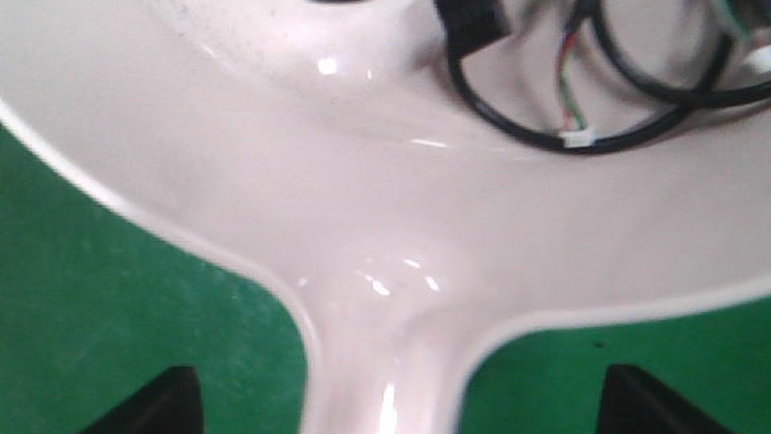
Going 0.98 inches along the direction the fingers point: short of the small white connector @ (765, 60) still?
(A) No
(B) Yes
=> (B) Yes
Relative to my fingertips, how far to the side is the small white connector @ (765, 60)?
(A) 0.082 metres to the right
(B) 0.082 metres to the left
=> (A) 0.082 metres to the right
